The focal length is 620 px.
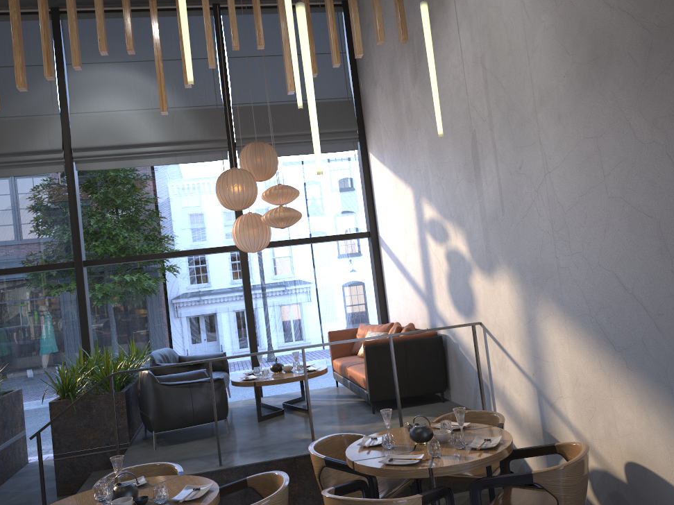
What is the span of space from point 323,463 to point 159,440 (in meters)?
2.66

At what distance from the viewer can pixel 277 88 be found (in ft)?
27.9

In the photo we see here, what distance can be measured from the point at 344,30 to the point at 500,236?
5.09 metres

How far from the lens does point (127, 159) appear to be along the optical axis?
318 inches

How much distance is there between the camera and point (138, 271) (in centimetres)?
814

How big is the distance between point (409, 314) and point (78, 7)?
5.87 meters

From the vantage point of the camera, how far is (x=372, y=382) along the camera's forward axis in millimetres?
6163

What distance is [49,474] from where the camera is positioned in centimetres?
684

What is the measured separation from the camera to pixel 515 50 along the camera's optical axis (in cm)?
434

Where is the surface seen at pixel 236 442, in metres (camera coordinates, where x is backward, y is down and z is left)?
(-5.70, 1.75, 0.93)

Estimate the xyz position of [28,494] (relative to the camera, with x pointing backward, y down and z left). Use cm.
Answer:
(-613, 240, 305)

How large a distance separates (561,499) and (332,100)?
6.45 metres

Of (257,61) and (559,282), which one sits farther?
(257,61)

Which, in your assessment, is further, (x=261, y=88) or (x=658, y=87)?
(x=261, y=88)

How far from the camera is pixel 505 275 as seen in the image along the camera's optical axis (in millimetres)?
4863

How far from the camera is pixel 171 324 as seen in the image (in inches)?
321

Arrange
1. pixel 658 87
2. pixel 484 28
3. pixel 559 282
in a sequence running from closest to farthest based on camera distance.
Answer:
pixel 658 87
pixel 559 282
pixel 484 28

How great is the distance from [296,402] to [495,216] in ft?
12.0

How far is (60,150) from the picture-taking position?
790cm

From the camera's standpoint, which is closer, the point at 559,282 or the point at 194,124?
the point at 559,282

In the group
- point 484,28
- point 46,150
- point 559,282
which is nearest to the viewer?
point 559,282

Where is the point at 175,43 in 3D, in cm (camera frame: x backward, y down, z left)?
(-830, -282, 217)

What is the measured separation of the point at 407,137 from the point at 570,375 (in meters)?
3.59
